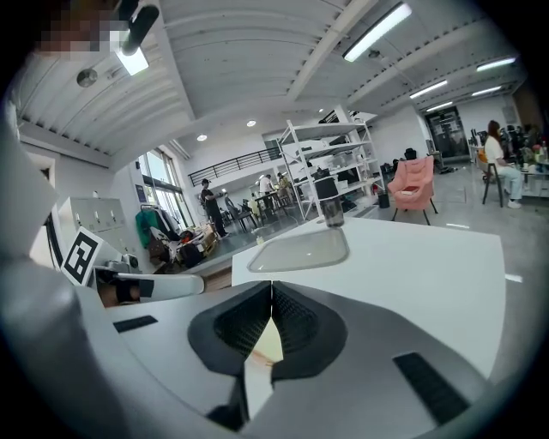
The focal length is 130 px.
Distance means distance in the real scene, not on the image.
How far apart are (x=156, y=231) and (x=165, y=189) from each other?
2916 mm

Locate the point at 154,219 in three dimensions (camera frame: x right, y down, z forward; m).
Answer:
(-2.504, 0.052, 2.170)

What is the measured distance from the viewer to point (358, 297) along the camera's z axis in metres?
0.201

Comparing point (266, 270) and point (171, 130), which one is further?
point (171, 130)

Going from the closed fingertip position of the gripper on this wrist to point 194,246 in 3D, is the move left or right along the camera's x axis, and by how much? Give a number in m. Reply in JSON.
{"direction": "left", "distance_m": 1.530}

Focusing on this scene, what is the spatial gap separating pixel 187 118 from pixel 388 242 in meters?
2.841

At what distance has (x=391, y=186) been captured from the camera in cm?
148.1

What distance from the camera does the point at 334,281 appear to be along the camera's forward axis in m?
0.268

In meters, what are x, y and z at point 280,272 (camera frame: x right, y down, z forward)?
(0.020, 0.172, 0.388)

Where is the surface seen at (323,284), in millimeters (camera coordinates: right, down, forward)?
(119, 158, 276)

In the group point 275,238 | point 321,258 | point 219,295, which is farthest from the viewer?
point 275,238

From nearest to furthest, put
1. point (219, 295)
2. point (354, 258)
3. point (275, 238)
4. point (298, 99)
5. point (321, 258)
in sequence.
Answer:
point (219, 295)
point (354, 258)
point (321, 258)
point (275, 238)
point (298, 99)

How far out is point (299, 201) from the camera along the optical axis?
2430 millimetres

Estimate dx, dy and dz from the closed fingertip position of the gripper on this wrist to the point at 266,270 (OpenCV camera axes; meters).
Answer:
(-0.017, 0.125, 0.309)

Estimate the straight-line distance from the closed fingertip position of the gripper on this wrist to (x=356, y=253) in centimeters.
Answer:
33.6

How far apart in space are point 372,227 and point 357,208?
86.41 inches

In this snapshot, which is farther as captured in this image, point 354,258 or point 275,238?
point 275,238

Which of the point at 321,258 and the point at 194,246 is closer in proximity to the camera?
the point at 321,258

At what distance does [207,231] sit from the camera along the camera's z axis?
3268mm

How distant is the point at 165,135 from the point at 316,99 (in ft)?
10.461

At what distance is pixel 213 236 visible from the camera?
336.8cm

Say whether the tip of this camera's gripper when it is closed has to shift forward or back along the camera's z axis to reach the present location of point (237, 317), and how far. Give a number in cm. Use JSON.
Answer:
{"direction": "back", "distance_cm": 4.0}

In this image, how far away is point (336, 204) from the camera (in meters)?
0.516

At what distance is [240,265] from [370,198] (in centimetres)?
316.5

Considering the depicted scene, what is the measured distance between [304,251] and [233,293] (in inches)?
15.69

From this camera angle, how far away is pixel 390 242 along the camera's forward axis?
30.0 cm

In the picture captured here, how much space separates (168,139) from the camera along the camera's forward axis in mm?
1728
